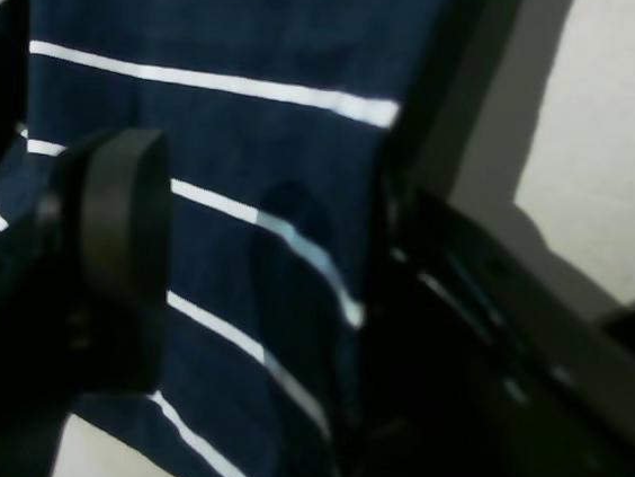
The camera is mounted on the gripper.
If I'm looking through this camera, how far away is the surface at 270,273?
Options: 7 centimeters | 12 centimeters
Answer: 12 centimeters
Find the depth of the surface at 214,54.
Options: 50 centimeters | 13 centimeters | 25 centimeters | 6 centimeters
Answer: 13 centimeters
does the camera sit more than 8.5 centimeters from the surface at 190,24
Options: Yes | No
Answer: Yes
How far away does the surface at 486,85 sit from the point where this was shot?
Options: 10 centimeters | 16 centimeters
Answer: 10 centimeters
what depth is the surface at 280,16 at
Options: 11 centimeters | 6 centimeters | 23 centimeters | 3 centimeters
Answer: 11 centimeters
